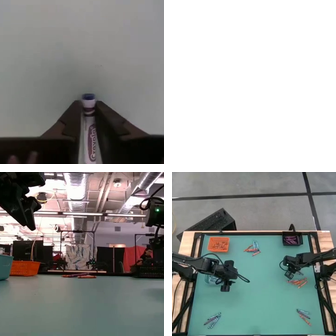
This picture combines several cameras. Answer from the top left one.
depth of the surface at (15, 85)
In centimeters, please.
9.8 centimeters
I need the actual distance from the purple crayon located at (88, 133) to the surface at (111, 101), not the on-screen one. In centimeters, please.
2.6 centimeters
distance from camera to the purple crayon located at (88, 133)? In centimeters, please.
9.8 centimeters
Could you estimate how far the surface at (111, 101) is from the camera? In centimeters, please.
10.3 centimeters
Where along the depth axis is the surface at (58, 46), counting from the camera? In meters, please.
0.098 meters
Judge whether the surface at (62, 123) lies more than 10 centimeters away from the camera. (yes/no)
no
